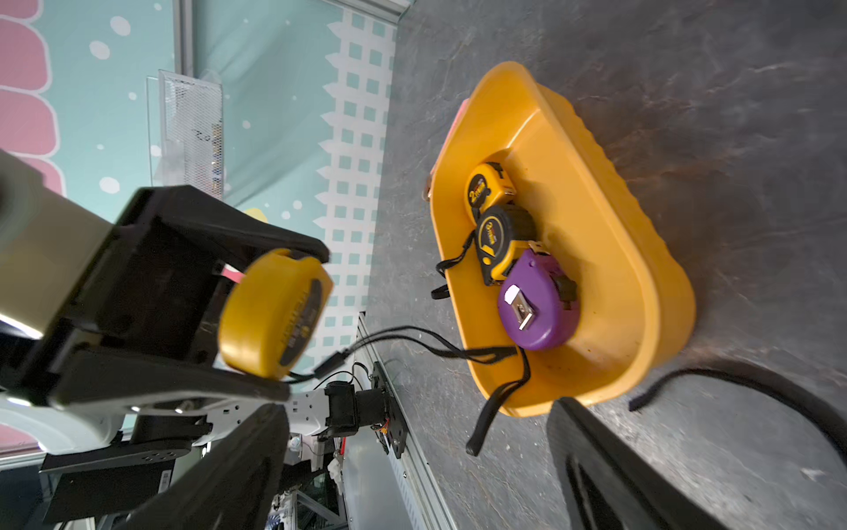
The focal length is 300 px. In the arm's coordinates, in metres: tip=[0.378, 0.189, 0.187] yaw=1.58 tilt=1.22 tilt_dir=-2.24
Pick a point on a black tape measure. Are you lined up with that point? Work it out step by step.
Black tape measure: at (507, 234)
Going straight down, the gripper lands at: (631, 389)
Error right in the image ≈ -0.110 m
Error up in the image ≈ 0.099 m
Image right, in the arm's axes = (cos(yaw), sin(yaw)) = (cos(1.58), sin(1.58)) = (-0.009, 1.000)
Image up, in the arm's axes = (-sin(yaw), cos(yaw)) = (-1.000, -0.009)
Move = error right × image right + error up × image up = -0.110 × (-0.009, 1.000) + 0.099 × (-1.000, -0.009) = (-0.098, -0.111) m
Goal = tip + move = (0.378, 0.189) + (-0.098, -0.111) = (0.280, 0.078) m
Distance to move = √((-0.098)² + (-0.111)²) = 0.148 m
Lined up (within 0.02 m)? 0.148 ≥ 0.02, so no
